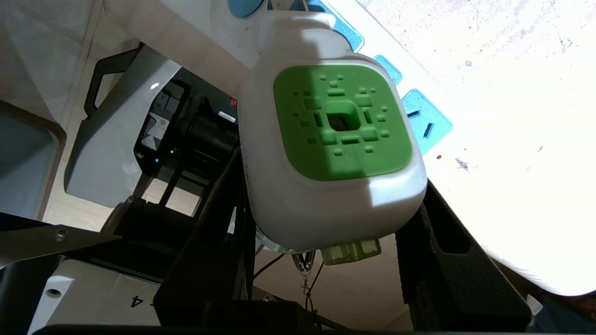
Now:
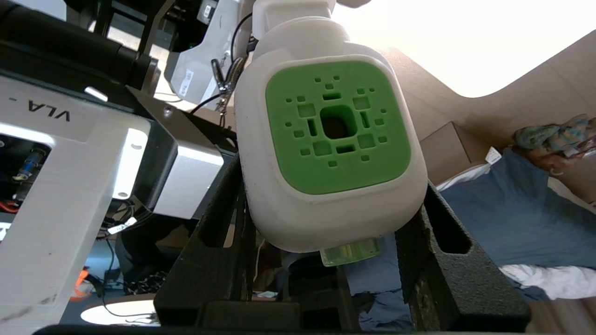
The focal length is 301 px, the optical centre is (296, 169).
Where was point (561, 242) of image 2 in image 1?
out of view
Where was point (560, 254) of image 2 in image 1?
out of view
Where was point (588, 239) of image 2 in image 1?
out of view
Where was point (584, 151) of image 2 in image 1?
out of view
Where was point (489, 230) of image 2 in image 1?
out of view
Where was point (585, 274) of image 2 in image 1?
out of view
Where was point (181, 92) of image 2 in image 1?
hidden
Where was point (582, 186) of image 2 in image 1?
out of view
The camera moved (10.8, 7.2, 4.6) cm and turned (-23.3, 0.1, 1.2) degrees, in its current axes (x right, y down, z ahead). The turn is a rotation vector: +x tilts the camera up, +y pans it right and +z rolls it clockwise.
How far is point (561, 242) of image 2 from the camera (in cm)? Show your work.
Match in image 1: out of view, so can't triangulate
Depth by eye ≈ 123.1 cm
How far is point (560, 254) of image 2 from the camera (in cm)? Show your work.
Match in image 1: out of view, so can't triangulate
Depth by eye ≈ 129.5 cm
